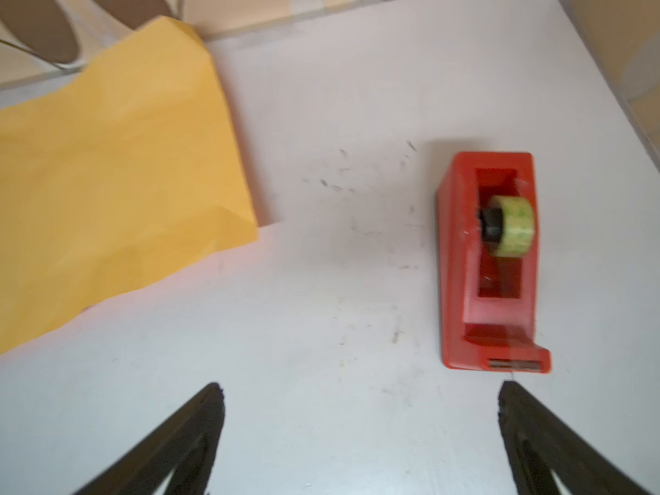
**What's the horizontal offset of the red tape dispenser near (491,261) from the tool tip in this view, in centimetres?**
10.0 centimetres to the right, approximately.

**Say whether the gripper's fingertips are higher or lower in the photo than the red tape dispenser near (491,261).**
The gripper's fingertips are lower in the photo.

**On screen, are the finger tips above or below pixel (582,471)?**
In the photo, the finger tips are above pixel (582,471).

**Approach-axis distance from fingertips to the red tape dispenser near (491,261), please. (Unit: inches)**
Looks like 4.6 inches.

